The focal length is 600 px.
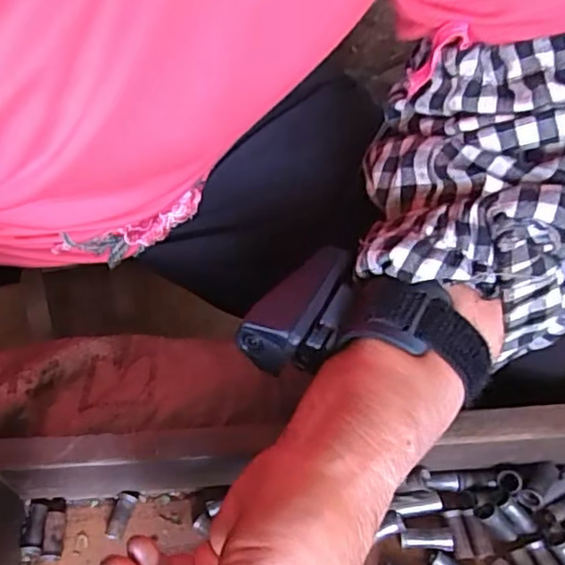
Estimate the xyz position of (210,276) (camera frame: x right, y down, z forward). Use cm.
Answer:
(-6.2, -0.2, 51.0)

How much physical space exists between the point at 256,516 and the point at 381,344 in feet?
0.297

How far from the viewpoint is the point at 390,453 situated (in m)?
0.230

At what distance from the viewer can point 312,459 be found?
8.90 inches

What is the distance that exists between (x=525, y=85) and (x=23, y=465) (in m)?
0.280

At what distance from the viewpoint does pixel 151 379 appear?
353mm

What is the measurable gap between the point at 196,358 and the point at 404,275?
0.480ft

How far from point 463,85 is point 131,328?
53.7 centimetres

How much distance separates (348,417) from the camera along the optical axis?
23.9cm

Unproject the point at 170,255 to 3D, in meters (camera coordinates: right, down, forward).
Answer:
(-0.098, -0.021, 0.519)

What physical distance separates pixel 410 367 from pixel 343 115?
10.33 inches

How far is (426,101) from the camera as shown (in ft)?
1.075

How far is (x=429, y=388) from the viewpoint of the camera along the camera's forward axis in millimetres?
250

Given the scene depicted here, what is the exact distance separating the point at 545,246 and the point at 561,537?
148 millimetres

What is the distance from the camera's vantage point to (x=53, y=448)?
0.266 meters

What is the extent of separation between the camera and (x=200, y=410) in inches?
13.60

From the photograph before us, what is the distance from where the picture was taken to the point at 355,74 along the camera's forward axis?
1.513 feet

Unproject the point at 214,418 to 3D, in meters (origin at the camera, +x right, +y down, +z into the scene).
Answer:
(-0.041, 0.081, 0.346)
